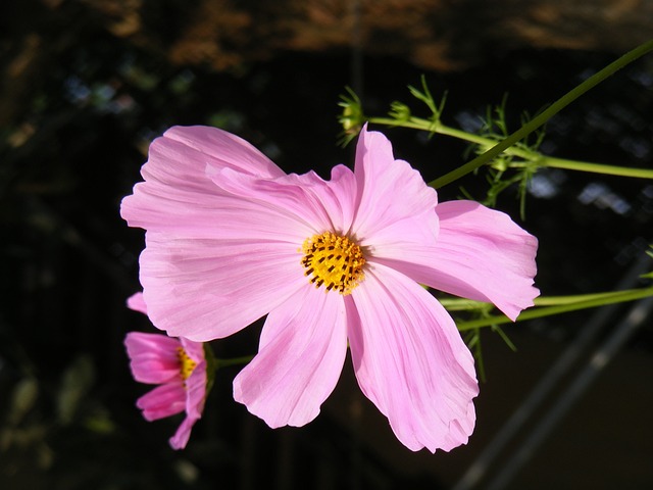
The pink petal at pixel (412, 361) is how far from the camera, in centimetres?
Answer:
Estimated at 22.5 centimetres.
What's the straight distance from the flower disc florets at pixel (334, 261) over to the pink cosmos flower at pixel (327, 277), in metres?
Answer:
I'd say 0.003 metres.
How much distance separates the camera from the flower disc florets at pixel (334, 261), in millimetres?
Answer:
Somewhere near 232 millimetres.
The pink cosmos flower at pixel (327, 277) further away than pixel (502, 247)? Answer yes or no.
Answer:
yes
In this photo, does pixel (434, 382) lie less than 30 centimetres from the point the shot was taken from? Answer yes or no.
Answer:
yes
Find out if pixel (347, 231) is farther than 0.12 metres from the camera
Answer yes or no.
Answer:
yes
